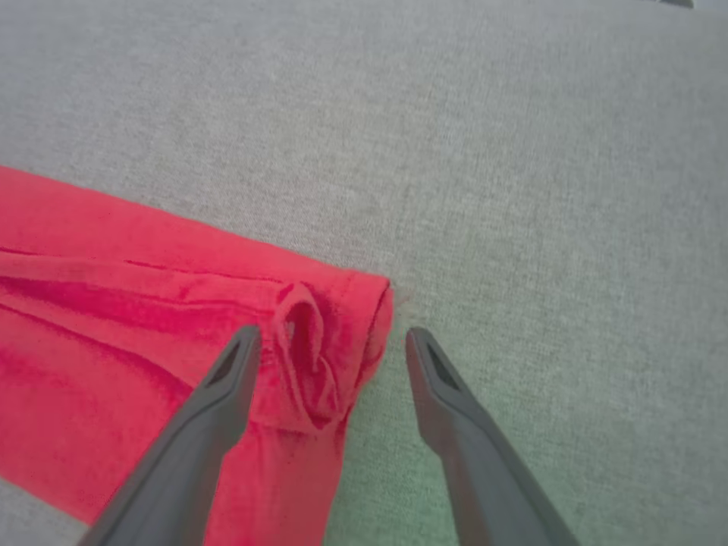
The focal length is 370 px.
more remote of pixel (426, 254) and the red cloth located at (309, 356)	pixel (426, 254)
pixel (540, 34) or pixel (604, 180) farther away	pixel (540, 34)
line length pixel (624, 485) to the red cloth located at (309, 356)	11.6 cm
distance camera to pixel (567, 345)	14.8 cm
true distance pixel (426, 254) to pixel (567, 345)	6.3 cm
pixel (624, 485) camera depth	13.2 cm
